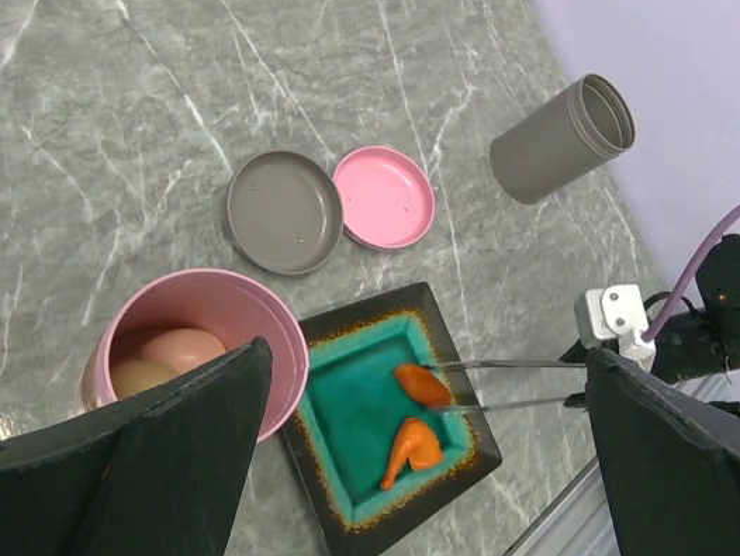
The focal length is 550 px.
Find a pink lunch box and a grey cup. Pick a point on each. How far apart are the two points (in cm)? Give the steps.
Pink lunch box: pixel (284, 375), depth ≈ 34.1 cm
Grey cup: pixel (563, 138), depth ≈ 64.5 cm
Offset in the image plane ≈ 33.1 cm
Depth offset = 64.5 − 34.1 = 30.4 cm
Distance = √(offset in the image plane² + depth offset²) = √(33.1² + 30.4²) = 44.9 cm
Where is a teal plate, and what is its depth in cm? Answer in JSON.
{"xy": [410, 521], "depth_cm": 48.9}
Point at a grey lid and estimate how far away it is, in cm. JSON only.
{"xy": [284, 210], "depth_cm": 51.2}
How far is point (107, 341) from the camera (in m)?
0.270
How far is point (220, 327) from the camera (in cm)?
37.3
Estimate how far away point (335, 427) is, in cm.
48.3
